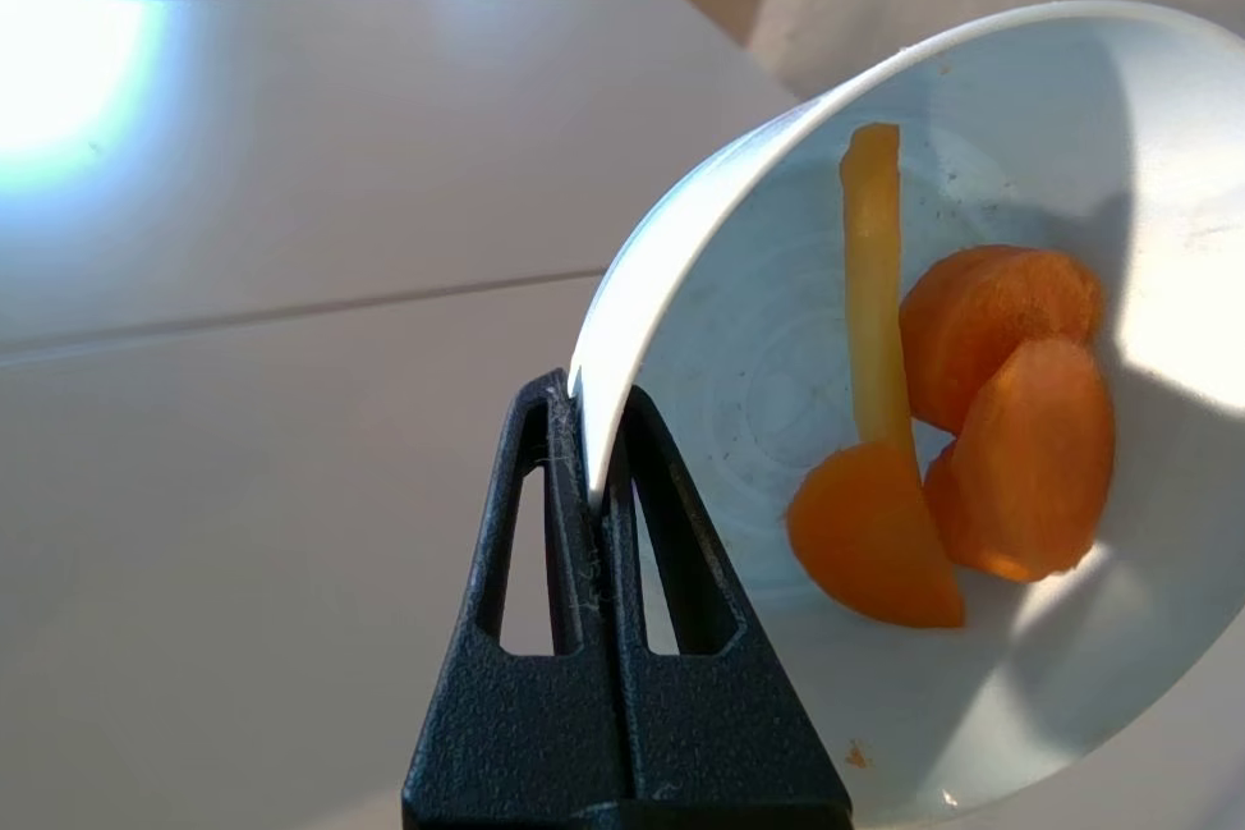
is the scraps too wide for a gripper opening of 2cm?
A. Yes
B. No
Answer: A
is the dish at [1161, 289] down or up from the scraps in the frame
A. down
B. up
Answer: B
Does the scraps need moving right or left to be centred horizontally in the frame?
A. right
B. left
Answer: B
